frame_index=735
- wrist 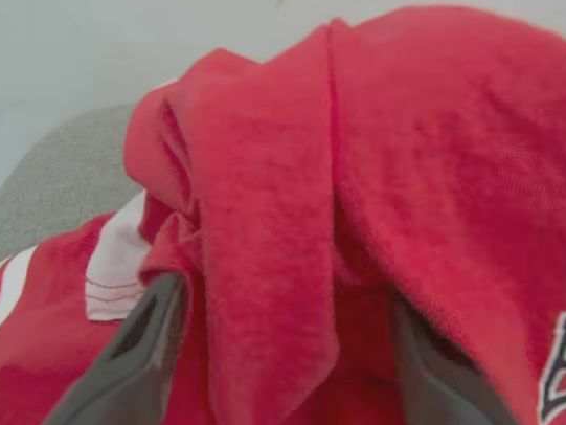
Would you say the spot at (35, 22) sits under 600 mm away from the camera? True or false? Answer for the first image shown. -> true
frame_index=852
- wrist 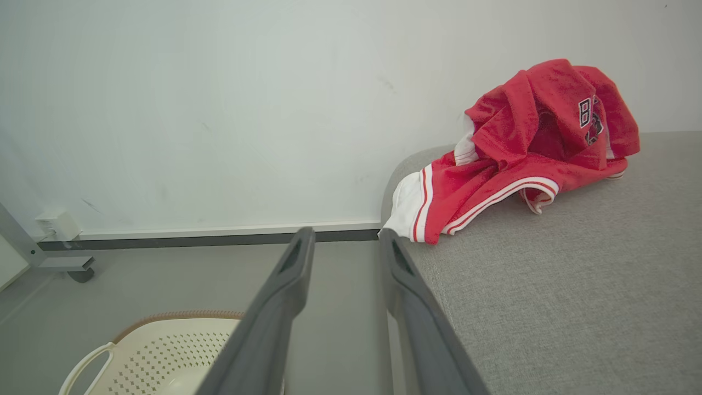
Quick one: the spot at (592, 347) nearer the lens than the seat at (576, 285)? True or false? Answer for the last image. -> true
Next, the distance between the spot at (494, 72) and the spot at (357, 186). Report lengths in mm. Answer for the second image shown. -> ~391 mm
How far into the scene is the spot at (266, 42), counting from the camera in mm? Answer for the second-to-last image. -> ~399 mm
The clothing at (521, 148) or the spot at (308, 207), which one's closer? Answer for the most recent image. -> the clothing at (521, 148)
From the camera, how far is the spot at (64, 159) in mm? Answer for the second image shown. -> ~704 mm
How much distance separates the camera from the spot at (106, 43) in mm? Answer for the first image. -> ~400 mm
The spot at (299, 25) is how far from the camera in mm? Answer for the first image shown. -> ~389 mm
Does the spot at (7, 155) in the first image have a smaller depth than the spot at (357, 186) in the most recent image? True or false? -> true
